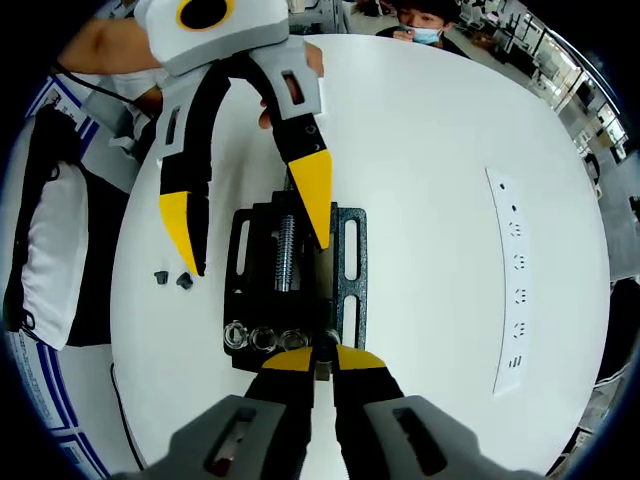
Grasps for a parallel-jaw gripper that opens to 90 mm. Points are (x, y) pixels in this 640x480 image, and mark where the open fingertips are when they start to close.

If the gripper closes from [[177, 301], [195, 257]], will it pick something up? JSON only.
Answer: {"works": true}

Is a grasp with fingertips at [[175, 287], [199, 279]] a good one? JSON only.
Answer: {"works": true}

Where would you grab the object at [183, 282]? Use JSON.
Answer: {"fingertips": [[179, 272], [196, 292]]}

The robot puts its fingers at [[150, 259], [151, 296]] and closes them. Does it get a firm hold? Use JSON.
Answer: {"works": false, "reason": "misses"}

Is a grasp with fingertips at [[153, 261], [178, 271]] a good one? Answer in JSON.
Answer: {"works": false, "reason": "slips"}

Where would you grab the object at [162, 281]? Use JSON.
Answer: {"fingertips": [[161, 293], [165, 262]]}

